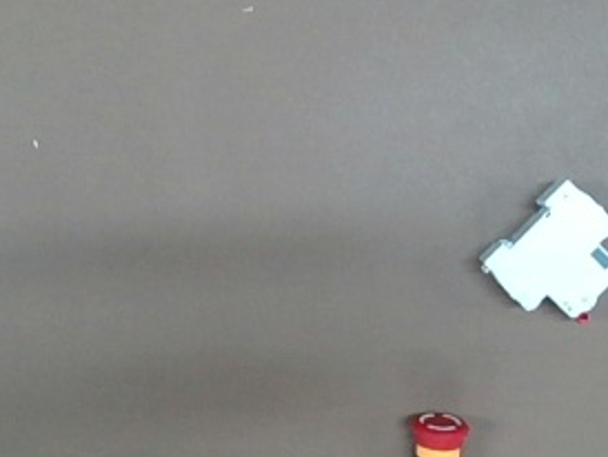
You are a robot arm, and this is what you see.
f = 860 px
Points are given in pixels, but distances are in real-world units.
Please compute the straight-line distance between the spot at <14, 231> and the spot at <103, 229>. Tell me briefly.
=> Looks like 6.1 cm.
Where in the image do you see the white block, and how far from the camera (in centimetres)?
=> <558, 251>, 52.3 cm
